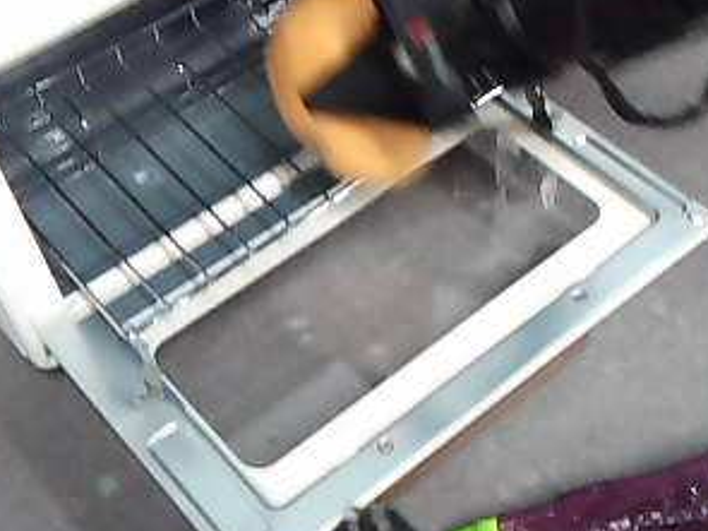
Out of the door @ 404,313 and the potato @ 315,34, which is closer in?
Answer:
The potato is the nearer one.
From where this photo was taken, how far away is the point at 392,484?
Answer:
Depth: 46.1 centimeters.
Camera-to-point at 306,34 range?
Answer:
Approximately 46.6 centimeters.
How far is the door @ 404,313 to the potato @ 315,34?
Answer:
Just about 16.3 centimeters.
From the camera, how far is the point at 644,279?
Answer:
51.4 centimeters, roughly.
Could you figure out which of the point at 63,299 and the point at 142,128 is farther away?
Answer:
The point at 142,128 sits farther back.
The point at 142,128 to the point at 644,279, how far?
Answer:
Around 29.0 centimeters, point to point.
What's the 3D distance the point at 697,92 to the point at 63,299?
Answer:
I get 38.3 centimeters.
